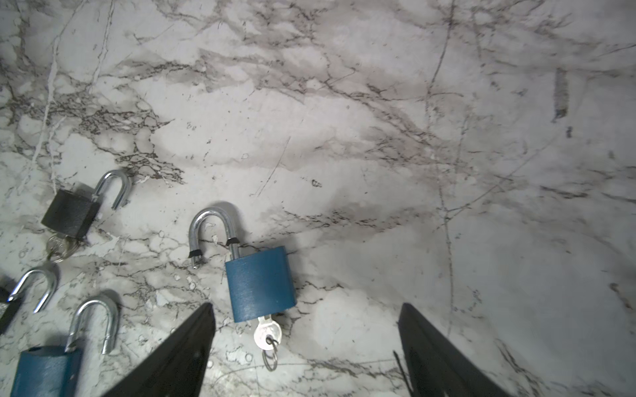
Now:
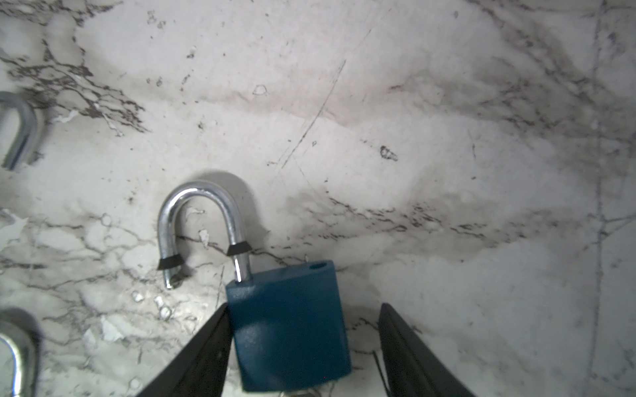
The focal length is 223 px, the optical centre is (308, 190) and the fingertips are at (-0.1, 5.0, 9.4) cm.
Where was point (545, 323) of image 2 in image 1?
[419, 277]
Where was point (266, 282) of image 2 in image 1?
[245, 258]
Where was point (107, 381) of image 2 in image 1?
[158, 331]
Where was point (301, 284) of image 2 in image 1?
[265, 257]
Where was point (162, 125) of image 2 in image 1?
[193, 179]
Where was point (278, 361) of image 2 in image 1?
[253, 300]
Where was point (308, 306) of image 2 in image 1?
[269, 268]
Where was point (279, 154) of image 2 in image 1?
[255, 189]
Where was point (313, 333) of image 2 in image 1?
[272, 283]
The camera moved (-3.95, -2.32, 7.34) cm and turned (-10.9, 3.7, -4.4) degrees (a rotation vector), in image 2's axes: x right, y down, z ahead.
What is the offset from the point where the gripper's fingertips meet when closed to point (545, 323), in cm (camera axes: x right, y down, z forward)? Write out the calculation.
In image 1: (419, 277)
Lens distortion: small
Without the rotation = (419, 277) rotated by (10.9, -3.7, 4.4) degrees = (391, 236)
Shift in x = 391 - 545 = -154 px
Pixels from centre = 391 - 308 = 83 px
Depth = (focal length × move right - pixels from centre × move ahead) / shift = (223 × (-3.95) - 83 × 7.34) / (-154) = (-880.85 - 609.22) / (-154) = -1490.07 / (-154) = 9.7 cm
Right of the camera ≈ 10.3 cm
Down from the camera ≈ 5.4 cm
From the fingertips = (right, down, depth) - fingertips = (10.3, 5.4, 9.7) - (-0.1, 5.0, 9.4) = (10.4, 0.4, 0.3) cm
Between the fingers? no
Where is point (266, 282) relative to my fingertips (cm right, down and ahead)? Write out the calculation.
In image 1: (245, 258)
Lens distortion: small
Without the rotation = (245, 258) rotated by (10.9, -3.7, 4.4) degrees = (228, 209)
Shift in y = 209 - 282 = -73 px
Pixels from centre = 209 - 190 = 19 px
Depth = (focal length × move down - pixels from centre × move ahead) / shift = (223 × (-2.32) - 19 × 7.34) / (-73) = (-517.36 - 139.46) / (-73) = -656.82 / (-73) = 9.0 cm
Right of the camera ≈ -1.7 cm
Down from the camera ≈ 3.5 cm
From the fingertips = (right, down, depth) - fingertips = (-1.7, 3.5, 9.0) - (-0.1, 5.0, 9.4) = (-1.6, -1.5, -0.4) cm
Between the fingers? maybe
